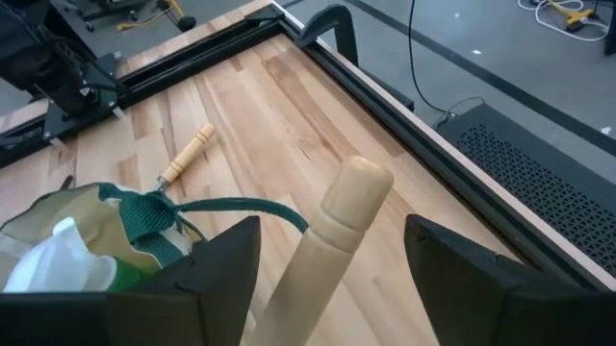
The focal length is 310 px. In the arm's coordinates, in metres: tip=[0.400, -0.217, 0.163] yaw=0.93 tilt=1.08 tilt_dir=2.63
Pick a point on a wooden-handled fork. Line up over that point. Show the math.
Wooden-handled fork: at (331, 231)
Going straight down, the gripper lands at: (335, 227)
Gap right in the image: about 0.000 m
Gap up in the image: about -0.008 m
Image right, in the arm's axes = (cos(yaw), sin(yaw)) = (cos(0.93), sin(0.93)) = (0.598, 0.802)
Image up, in the arm's axes = (-sin(yaw), cos(yaw)) = (-0.802, 0.598)
Move = gap right * image right + gap up * image up = 0.000 * (0.598, 0.802) + (-0.008) * (-0.802, 0.598) = (0.006, -0.005) m
Goal = tip + move = (0.400, -0.217) + (0.006, -0.005) = (0.406, -0.222) m
Distance to move = sqrt(0.006^2 + (-0.005)^2) = 0.008 m
Lined up already (within 0.02 m)? 0.008 < 0.02, so yes
